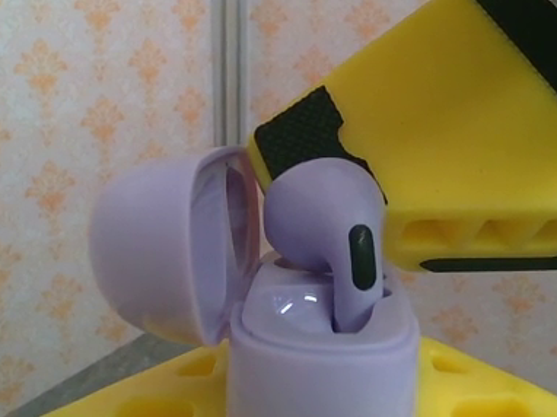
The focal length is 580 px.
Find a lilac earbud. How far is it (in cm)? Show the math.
Pixel: (320, 220)
Edge pixels: (271, 244), (382, 244)
Span in the image = 382 - 271 = 111 px
Physical span: about 1.5 cm
Distance from the camera = focal length * physical span / span in the image = 580 * 1.5 / 111 = 7.8 cm
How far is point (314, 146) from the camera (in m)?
0.087
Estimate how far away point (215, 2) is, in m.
0.770
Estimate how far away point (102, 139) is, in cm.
64.6
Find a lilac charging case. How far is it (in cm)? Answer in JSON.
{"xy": [322, 392], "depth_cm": 5.7}
